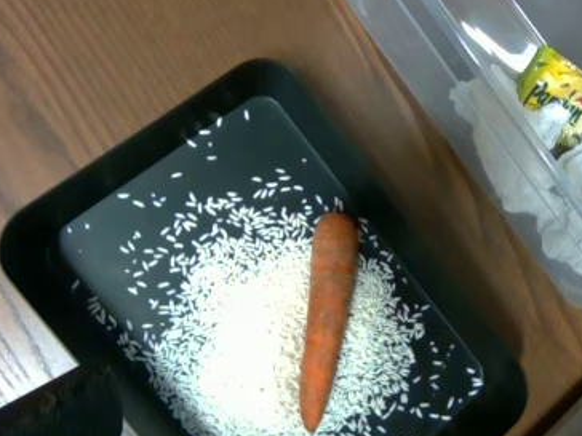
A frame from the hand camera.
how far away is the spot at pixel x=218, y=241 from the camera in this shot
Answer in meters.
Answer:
That's 0.328m.
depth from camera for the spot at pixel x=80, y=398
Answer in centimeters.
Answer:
Close to 9.1cm.
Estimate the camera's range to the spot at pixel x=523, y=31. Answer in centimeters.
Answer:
It's roughly 36.2cm from the lens.
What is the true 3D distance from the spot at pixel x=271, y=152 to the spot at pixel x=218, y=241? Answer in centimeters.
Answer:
Best guess: 6.5cm.
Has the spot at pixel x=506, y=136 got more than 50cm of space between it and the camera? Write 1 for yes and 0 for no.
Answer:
0
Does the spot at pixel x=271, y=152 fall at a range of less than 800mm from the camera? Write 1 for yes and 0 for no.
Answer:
1
